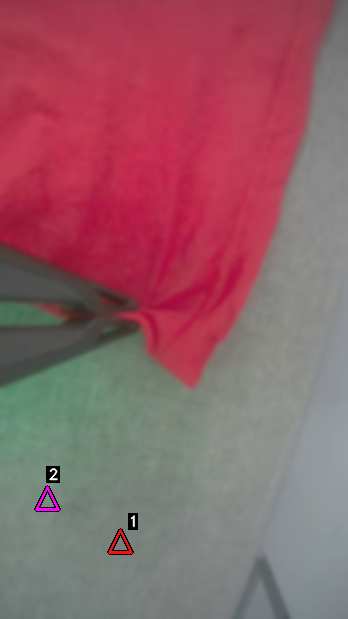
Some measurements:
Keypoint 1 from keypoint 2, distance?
Keypoint 2 lies at a distance from keypoint 1 of about 5.6cm.
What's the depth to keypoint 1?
From the look of it, keypoint 1 is 14.7cm from the camera.
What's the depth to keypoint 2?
The camera depth at keypoint 2 is 13.8cm.
